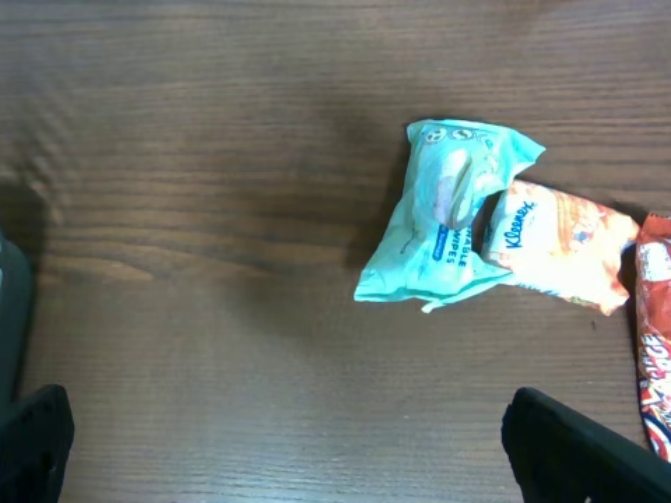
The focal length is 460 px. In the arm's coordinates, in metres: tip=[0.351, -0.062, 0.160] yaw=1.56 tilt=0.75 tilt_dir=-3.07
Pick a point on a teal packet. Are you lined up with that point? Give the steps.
Teal packet: pixel (425, 266)
Spot straight below the gripper: (303, 398)
Error right in the image ≈ 0.061 m
Error up in the image ≈ 0.065 m
Image right, in the arm's axes = (cos(yaw), sin(yaw)) = (cos(1.56), sin(1.56)) = (0.011, 1.000)
Image up, in the arm's axes = (-sin(yaw), cos(yaw)) = (-1.000, 0.011)
Move = error right * image right + error up * image up = 0.061 * (0.011, 1.000) + 0.065 * (-1.000, 0.011) = (-0.064, 0.062) m
New position = tip + move = (0.351, -0.062) + (-0.064, 0.062) = (0.287, 0.000) m
Length of the move = sqrt((-0.064)^2 + 0.062^2) = 0.089 m
Lined up (within 0.02 m)? 0.089 >= 0.02, so no
